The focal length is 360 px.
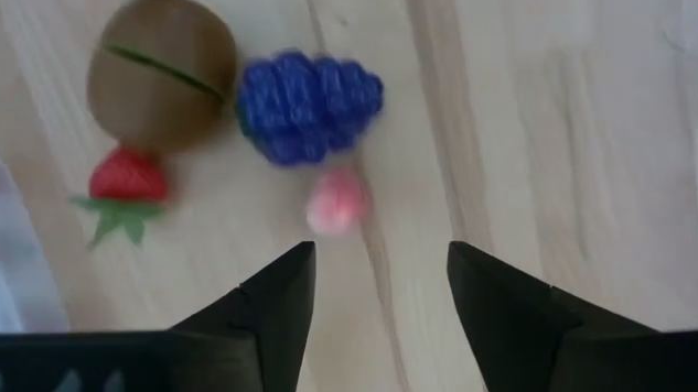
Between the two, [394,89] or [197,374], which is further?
[394,89]

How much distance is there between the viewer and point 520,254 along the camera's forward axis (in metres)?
0.193

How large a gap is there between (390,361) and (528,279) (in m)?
0.143

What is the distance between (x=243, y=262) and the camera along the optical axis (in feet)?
0.617

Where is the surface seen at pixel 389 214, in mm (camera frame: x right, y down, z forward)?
(21, 10, 187)

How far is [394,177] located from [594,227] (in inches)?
4.47

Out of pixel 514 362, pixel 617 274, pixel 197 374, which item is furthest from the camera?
pixel 617 274

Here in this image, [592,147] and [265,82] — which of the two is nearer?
[265,82]

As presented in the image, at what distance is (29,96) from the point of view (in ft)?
0.566

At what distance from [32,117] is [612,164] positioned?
296 mm

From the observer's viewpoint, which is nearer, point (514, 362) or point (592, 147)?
point (514, 362)

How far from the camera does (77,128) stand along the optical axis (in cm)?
17.5

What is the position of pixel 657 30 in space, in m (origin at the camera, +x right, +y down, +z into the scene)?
(0.157, -0.085, 0.179)

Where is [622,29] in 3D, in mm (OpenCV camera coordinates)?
(139, -85, 178)

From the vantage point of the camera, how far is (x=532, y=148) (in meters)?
0.185

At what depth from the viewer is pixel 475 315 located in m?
0.087

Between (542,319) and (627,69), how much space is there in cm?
18.4

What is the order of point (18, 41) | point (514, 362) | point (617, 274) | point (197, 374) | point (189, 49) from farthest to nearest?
point (617, 274) > point (18, 41) > point (189, 49) > point (514, 362) > point (197, 374)

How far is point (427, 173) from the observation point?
185mm

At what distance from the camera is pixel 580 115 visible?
0.603 feet

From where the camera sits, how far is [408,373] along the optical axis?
20.0cm

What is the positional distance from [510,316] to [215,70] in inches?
5.31
